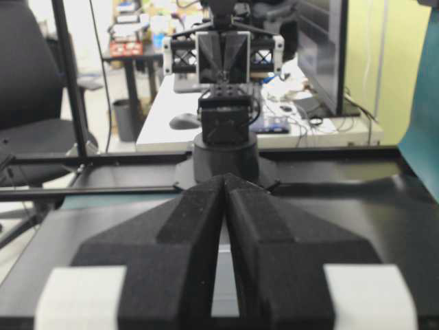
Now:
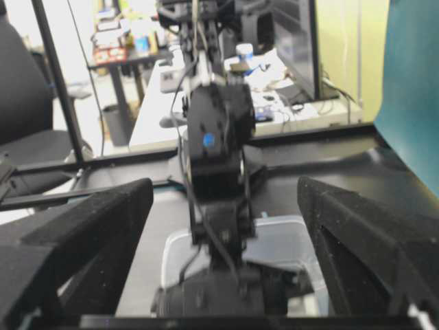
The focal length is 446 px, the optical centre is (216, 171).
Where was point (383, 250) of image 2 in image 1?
on the gripper
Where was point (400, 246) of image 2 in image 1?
on the gripper
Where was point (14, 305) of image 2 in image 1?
on the gripper
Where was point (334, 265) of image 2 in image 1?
on the gripper
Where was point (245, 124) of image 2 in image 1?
moved
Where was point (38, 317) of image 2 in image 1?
on the gripper
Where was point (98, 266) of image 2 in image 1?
on the gripper
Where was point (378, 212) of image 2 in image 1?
on the gripper
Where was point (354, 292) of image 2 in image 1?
on the gripper
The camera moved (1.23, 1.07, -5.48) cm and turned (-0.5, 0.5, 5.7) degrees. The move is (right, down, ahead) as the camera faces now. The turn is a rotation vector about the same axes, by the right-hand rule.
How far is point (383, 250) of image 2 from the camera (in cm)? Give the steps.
In image 1: it moves with the camera, so can't triangulate
Depth by eye ≈ 8.9 cm
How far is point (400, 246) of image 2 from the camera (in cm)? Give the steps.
In image 1: it moves with the camera, so can't triangulate
Depth by eye ≈ 8.4 cm
